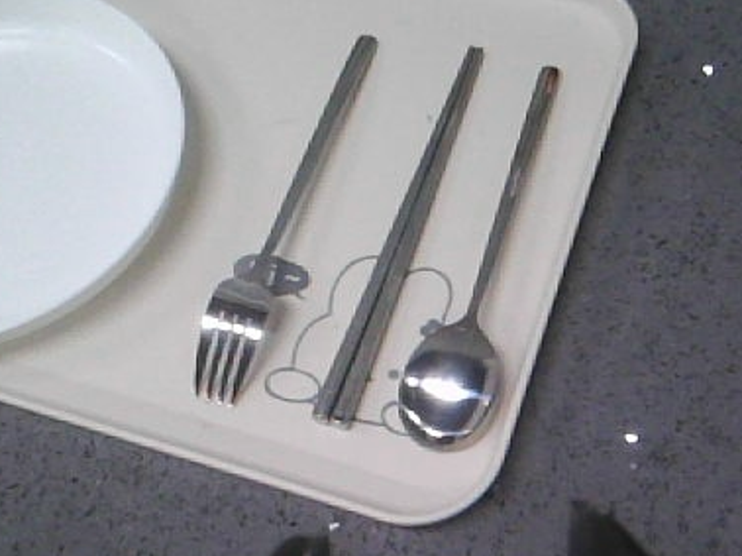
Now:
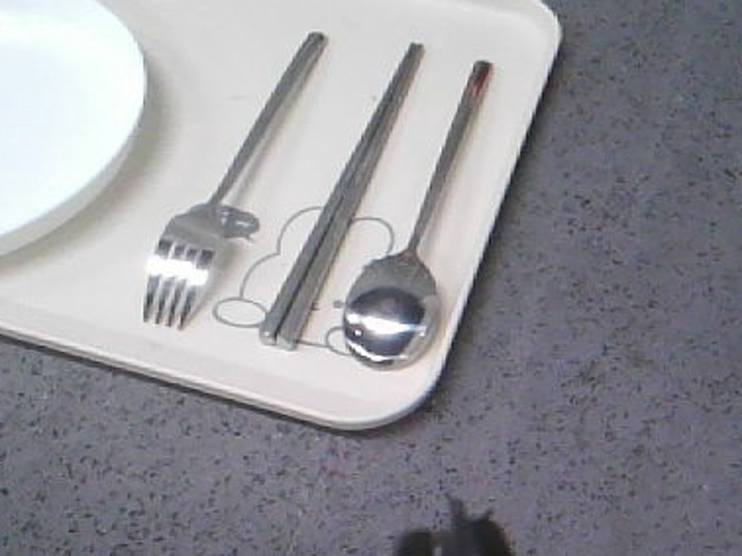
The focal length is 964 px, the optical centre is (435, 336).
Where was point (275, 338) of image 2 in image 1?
[330, 417]
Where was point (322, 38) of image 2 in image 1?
[372, 42]
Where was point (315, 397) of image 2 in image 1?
[371, 485]
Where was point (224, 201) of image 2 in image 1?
[273, 251]
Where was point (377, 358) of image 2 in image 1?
[436, 436]
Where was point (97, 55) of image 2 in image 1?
[132, 76]
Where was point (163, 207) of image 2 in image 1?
[210, 259]
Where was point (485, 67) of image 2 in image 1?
[553, 74]
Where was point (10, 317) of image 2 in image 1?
[60, 392]
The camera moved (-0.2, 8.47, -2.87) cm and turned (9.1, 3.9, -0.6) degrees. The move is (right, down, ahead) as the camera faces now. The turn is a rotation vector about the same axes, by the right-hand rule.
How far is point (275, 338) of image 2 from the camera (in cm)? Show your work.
Same point in image 1: (330, 417)
Lens distortion: small
With the camera's turn undone = (330, 417) rotated by (-9.1, -3.9, 0.6) degrees = (257, 575)
Shift in y = 575 − 338 = 237 px
Pixels from centre = 575 − 336 = 239 px
Depth = (focal length × move down − pixels from centre × move ahead) ÷ shift = (964 × 8.47 − 239 × (-2.87)) ÷ 237 = (8165.08 − (-685.93)) ÷ 237 = 8851.01 ÷ 237 = 37.3 cm
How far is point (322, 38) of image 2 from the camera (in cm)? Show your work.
Same point in image 1: (372, 42)
Lens distortion: small
With the camera's turn undone = (372, 42) rotated by (-9.1, -3.9, 0.6) degrees = (311, 201)
Shift in y = 201 − 38 = 163 px
Pixels from centre = 201 − 336 = -135 px
Depth = (focal length × move down − pixels from centre × move ahead) ÷ shift = (964 × 8.47 − (-135) × (-2.87)) ÷ 163 = (8165.08 − 387.45) ÷ 163 = 7777.63 ÷ 163 = 47.7 cm
